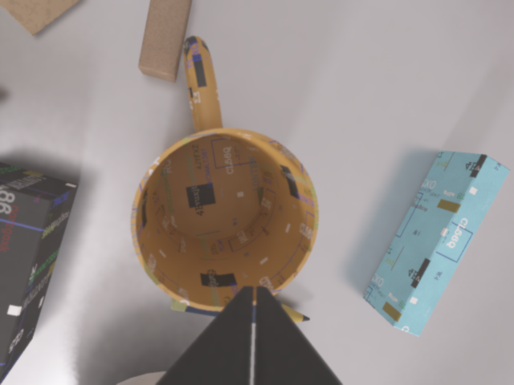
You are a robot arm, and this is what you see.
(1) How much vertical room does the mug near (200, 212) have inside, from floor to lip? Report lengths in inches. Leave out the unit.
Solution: 3
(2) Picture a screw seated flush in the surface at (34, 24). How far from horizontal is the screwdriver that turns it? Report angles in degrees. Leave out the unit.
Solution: 54
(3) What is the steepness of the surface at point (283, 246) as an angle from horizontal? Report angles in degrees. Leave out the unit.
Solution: 88
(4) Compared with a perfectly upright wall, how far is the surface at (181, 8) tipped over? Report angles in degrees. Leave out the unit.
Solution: 90
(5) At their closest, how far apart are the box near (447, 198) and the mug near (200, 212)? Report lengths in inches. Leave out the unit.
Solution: 4
